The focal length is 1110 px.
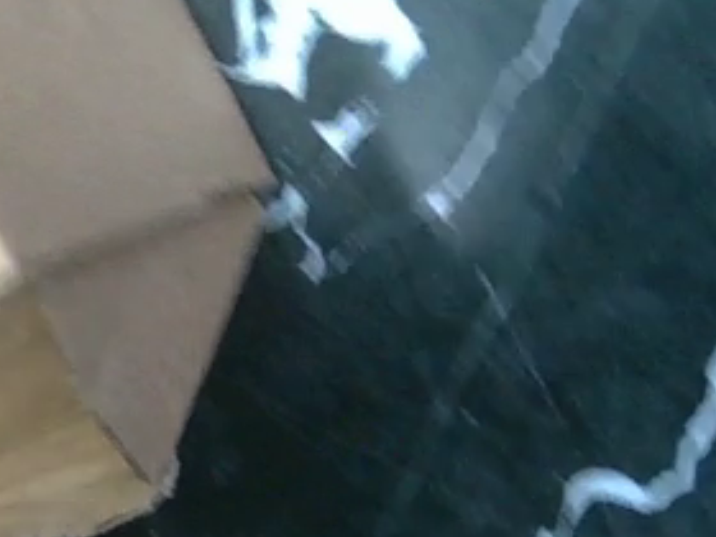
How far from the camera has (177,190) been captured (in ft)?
0.365

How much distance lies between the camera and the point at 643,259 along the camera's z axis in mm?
121

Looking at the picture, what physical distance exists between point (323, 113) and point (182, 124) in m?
0.018

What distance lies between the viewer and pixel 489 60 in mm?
122

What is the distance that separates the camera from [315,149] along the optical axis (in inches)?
5.10

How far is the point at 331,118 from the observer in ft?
0.420

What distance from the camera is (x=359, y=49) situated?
12.6cm

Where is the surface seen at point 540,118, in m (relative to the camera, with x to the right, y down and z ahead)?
(0.018, -0.015, 0.121)

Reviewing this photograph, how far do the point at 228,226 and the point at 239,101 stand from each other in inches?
0.64

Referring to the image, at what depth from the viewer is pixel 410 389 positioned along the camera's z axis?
0.132 metres

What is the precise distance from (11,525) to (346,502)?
46 millimetres

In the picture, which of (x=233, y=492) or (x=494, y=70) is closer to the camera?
(x=494, y=70)

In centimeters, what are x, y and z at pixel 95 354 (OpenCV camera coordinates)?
(-2.4, 0.8, 9.8)

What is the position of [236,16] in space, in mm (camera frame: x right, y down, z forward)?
(-14, -29, 129)

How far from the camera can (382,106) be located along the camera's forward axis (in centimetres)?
12.6

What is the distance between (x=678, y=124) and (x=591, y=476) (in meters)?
0.038

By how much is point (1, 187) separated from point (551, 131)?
0.059 meters

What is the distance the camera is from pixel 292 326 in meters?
0.135

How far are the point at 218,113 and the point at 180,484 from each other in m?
0.050
